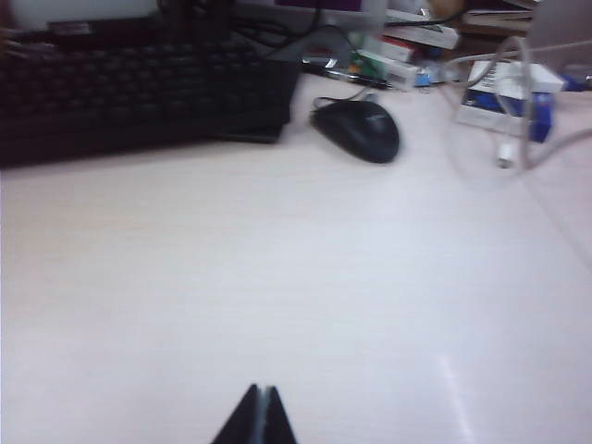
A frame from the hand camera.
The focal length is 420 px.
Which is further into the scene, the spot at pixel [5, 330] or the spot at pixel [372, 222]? That's the spot at pixel [372, 222].
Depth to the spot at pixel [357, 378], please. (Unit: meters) About 0.227 m.
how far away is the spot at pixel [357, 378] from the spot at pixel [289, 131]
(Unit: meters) The distance is about 0.280 m.
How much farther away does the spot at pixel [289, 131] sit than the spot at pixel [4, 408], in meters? 0.234 m, approximately.
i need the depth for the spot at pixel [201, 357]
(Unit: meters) I'd estimate 0.231 m.
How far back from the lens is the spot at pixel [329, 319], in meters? I'd estimate 0.256 m.
